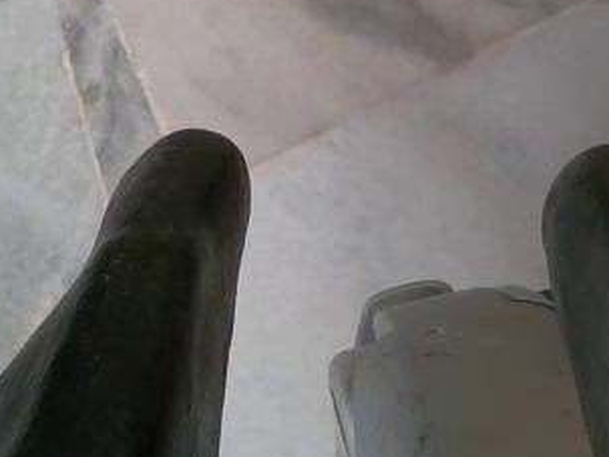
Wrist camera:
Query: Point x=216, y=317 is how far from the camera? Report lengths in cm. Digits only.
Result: 7.7
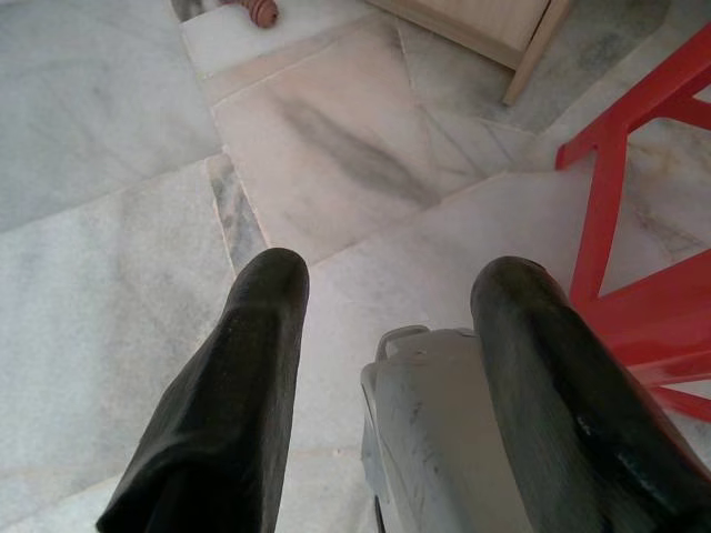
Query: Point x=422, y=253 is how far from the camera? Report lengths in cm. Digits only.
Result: 57.3
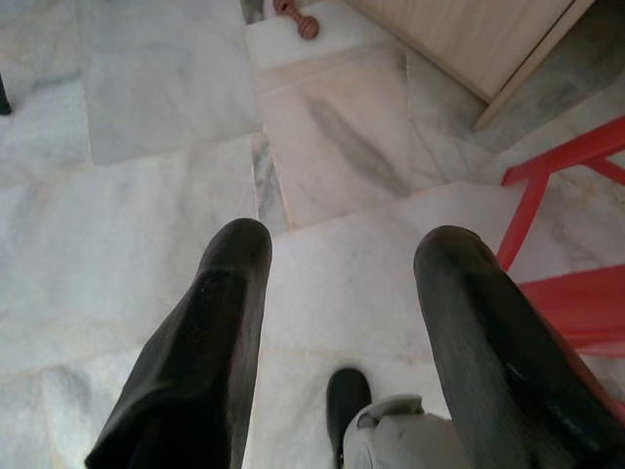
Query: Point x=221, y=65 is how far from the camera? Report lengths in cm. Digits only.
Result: 78.3
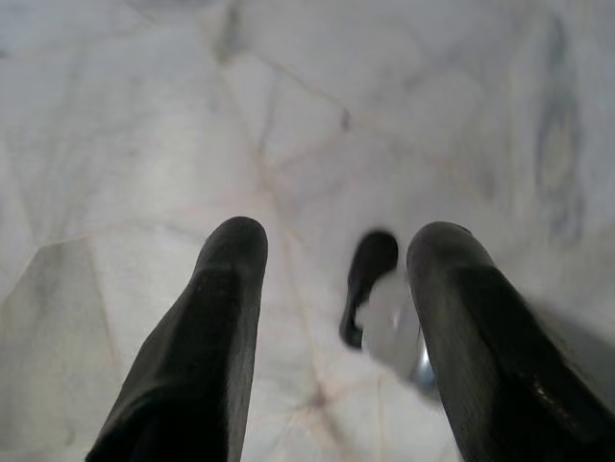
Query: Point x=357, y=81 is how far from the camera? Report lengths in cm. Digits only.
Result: 63.9
